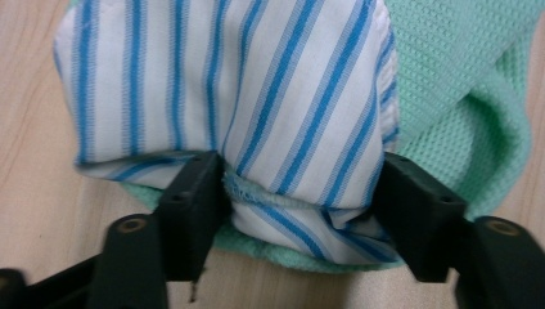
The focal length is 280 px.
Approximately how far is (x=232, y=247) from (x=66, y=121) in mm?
84

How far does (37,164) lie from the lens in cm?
11.0

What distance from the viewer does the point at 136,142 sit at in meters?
0.089

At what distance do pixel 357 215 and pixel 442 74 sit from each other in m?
0.054

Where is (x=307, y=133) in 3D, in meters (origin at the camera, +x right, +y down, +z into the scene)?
(0.009, -0.005, 0.071)

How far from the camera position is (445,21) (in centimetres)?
8.9

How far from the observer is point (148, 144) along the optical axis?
9.1 cm

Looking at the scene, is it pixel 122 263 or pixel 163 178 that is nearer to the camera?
pixel 122 263

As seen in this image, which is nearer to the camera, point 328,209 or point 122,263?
point 122,263

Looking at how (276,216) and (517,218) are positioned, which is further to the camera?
(517,218)

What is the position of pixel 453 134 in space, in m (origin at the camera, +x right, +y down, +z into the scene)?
(0.064, -0.007, 0.099)

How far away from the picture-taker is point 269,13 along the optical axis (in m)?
0.069

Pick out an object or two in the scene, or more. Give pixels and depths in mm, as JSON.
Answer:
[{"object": "mint-green waffle cloth", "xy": [462, 76], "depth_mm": 93}]

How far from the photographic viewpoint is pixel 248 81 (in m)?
0.073

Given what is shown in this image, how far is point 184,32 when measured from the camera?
8.6 centimetres

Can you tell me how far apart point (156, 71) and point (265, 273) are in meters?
0.080

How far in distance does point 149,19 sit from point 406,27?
0.079 m

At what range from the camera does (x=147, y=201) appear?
3.59 inches
